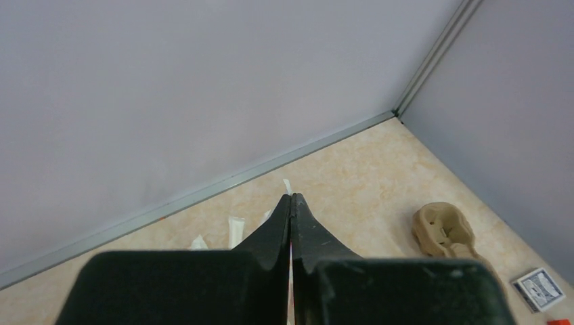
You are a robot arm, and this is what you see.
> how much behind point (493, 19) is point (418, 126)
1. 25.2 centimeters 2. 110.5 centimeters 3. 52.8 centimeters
1.
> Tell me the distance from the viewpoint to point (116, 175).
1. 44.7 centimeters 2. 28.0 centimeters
1.
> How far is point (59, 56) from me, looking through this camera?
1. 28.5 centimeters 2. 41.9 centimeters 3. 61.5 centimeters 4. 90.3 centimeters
1.
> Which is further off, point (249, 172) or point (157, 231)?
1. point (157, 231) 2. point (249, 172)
2.
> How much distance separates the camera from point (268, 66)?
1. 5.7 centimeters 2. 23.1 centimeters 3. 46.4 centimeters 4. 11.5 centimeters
3.
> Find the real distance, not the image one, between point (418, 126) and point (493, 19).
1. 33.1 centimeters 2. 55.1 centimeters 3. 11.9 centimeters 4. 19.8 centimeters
1.
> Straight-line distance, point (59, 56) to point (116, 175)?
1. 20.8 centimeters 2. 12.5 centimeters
1.
